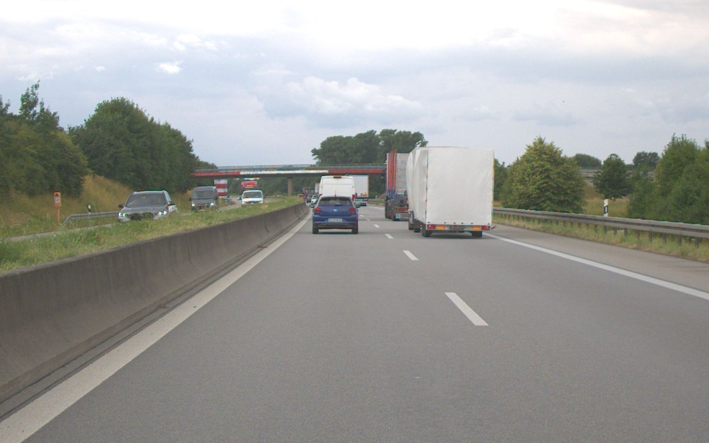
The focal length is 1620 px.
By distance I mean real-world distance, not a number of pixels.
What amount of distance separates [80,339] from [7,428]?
425 cm

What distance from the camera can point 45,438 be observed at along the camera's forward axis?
9.81 metres

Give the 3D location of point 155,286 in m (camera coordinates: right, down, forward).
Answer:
(-2.51, 0.81, 20.34)

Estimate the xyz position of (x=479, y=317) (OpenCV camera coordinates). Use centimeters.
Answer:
(147, 113, 1906)

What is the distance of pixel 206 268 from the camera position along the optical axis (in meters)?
26.2

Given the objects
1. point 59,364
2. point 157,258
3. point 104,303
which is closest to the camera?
point 59,364

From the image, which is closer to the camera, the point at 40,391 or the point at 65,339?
the point at 40,391

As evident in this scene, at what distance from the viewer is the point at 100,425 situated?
10.4 meters

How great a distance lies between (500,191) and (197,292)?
29.7 metres

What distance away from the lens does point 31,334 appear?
12988 millimetres

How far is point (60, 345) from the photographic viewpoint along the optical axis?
1364cm

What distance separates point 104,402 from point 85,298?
157 inches

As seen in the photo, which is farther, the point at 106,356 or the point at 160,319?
the point at 160,319

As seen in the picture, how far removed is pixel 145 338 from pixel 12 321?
3941 millimetres

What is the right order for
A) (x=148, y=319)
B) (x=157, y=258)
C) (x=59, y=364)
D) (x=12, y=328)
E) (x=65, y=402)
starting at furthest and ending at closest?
(x=157, y=258)
(x=148, y=319)
(x=59, y=364)
(x=12, y=328)
(x=65, y=402)

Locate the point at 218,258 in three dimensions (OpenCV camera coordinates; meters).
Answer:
(-2.42, 0.66, 28.78)

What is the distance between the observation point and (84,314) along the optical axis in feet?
50.1

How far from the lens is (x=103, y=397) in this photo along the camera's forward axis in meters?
11.7

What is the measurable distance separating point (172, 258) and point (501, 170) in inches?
1208

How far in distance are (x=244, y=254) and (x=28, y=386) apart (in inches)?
867

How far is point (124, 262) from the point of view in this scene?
1834cm

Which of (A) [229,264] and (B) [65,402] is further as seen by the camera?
(A) [229,264]

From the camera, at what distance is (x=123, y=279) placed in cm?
1814
